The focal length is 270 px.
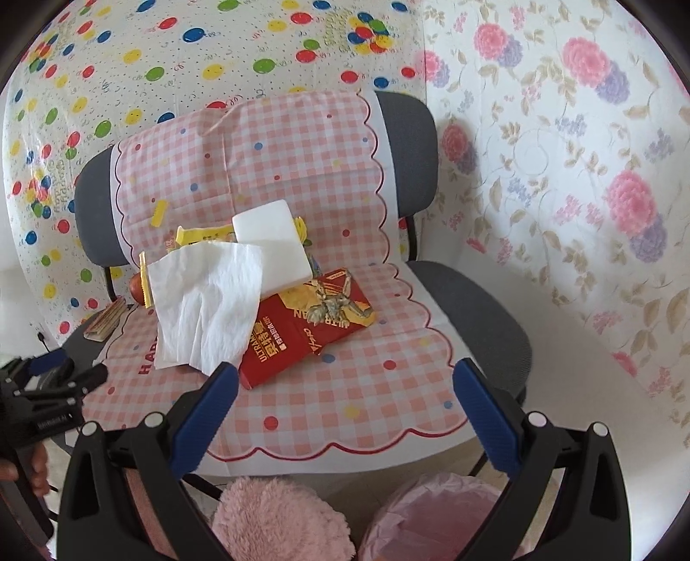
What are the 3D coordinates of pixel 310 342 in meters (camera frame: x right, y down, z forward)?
(-0.037, 0.056, 0.287)

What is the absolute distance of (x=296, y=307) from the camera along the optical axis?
0.301 metres

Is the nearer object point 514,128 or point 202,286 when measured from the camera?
point 202,286

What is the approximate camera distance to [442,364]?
28.4 cm

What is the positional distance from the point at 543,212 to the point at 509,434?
55.5 cm

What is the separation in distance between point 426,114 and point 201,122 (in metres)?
0.438

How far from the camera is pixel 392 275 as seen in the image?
470mm

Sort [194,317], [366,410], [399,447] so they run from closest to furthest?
[399,447] → [366,410] → [194,317]

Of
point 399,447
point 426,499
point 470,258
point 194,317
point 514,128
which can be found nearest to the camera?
point 399,447

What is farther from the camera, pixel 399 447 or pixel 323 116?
pixel 323 116

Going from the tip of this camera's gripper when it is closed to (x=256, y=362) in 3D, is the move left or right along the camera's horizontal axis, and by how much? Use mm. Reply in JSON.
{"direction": "left", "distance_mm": 94}

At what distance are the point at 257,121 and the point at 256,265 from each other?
32.1 cm

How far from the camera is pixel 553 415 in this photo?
1.488 ft

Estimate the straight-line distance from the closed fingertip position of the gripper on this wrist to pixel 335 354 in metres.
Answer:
0.187

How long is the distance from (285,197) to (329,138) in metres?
0.138

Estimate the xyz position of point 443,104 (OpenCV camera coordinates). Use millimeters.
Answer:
(282, -525, 575)

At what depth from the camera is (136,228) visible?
404 millimetres

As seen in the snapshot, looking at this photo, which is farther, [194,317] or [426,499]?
[426,499]

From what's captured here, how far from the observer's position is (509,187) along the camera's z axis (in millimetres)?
490

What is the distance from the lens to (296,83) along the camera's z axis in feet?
1.621

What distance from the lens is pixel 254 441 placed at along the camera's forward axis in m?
0.221

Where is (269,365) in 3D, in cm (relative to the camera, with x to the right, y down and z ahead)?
(-7.9, 7.8, 26.6)

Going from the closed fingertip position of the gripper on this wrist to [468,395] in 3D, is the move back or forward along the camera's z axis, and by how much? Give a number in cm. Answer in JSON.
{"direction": "back", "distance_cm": 3.6}

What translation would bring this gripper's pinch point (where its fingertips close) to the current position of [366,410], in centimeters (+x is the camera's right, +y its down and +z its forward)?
(2.1, 8.1, 11.6)

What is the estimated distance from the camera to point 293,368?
0.290 m

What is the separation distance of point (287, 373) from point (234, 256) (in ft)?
0.461

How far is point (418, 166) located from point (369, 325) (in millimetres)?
325
